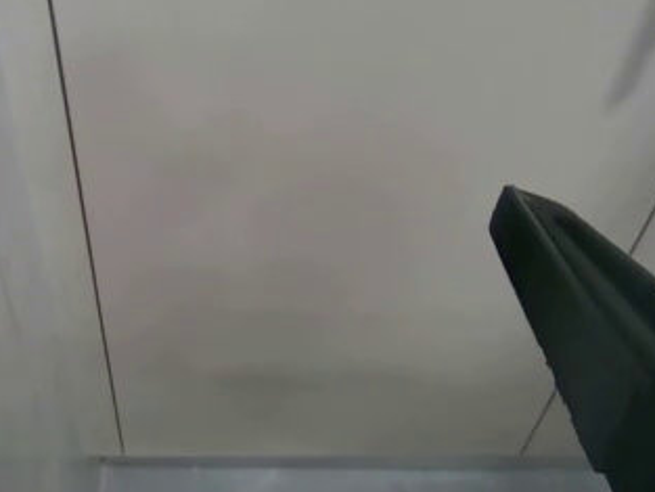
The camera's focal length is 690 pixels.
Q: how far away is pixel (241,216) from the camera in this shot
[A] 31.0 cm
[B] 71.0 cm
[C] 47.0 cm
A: C
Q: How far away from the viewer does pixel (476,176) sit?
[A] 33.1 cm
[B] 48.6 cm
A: B
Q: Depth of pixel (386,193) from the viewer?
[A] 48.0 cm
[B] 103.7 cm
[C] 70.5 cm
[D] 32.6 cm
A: A
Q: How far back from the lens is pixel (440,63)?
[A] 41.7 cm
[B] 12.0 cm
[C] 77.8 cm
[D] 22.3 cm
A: A
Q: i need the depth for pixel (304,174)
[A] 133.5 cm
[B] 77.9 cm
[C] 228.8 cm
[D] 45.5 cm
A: D
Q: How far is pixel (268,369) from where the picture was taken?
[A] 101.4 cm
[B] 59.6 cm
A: B
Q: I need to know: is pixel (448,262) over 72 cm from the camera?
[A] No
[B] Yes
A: A
